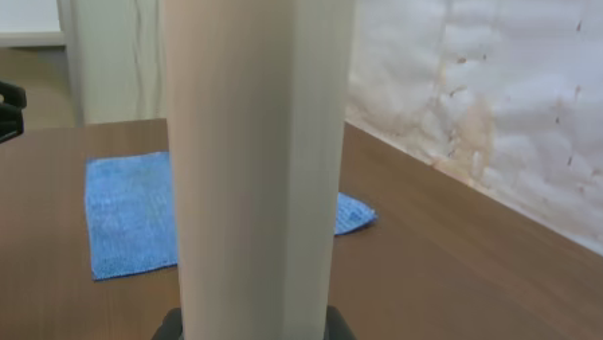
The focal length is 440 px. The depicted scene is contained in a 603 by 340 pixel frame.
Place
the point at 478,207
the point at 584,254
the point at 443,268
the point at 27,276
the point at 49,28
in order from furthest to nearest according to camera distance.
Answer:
the point at 49,28
the point at 478,207
the point at 584,254
the point at 443,268
the point at 27,276

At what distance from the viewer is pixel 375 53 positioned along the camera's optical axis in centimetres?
79.7

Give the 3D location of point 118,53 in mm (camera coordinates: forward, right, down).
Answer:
(1609, -693, -444)

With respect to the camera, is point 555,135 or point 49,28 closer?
point 555,135

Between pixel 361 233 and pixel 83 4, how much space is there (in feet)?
4.674

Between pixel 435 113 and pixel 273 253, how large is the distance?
659 mm

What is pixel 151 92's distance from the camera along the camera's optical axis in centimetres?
173.2

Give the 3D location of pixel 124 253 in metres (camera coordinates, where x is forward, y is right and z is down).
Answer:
(0.417, -0.176, 0.082)

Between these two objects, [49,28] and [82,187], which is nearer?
[82,187]

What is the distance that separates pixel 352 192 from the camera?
0.590 meters

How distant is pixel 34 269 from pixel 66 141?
0.379 metres

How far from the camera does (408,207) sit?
22.05 inches

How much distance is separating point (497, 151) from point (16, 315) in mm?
566

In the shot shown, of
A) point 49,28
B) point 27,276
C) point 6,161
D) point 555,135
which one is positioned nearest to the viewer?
point 27,276

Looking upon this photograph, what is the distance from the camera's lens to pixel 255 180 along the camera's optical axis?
0.197 ft

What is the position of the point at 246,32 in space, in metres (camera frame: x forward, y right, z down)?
(0.054, -0.007, -0.017)

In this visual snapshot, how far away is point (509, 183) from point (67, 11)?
127.5 centimetres

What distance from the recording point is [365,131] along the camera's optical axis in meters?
0.840

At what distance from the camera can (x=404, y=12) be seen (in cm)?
72.1

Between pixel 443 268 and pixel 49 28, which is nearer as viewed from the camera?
pixel 443 268

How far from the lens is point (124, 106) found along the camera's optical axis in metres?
1.675

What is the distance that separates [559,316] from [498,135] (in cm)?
26.3

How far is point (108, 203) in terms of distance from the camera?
19.97 inches
